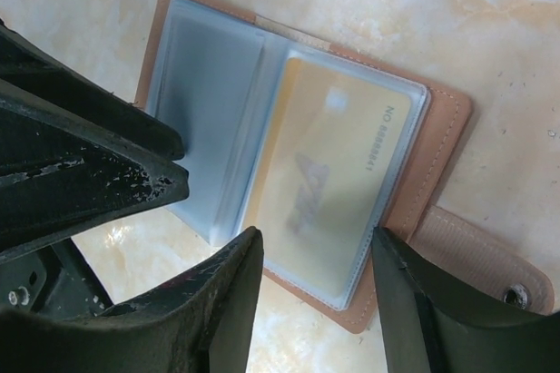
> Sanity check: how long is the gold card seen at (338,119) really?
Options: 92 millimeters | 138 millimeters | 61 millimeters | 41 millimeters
92 millimeters
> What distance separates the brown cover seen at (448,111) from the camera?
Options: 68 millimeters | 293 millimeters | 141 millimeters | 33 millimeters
141 millimeters
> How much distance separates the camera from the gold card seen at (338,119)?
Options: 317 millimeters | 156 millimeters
156 millimeters
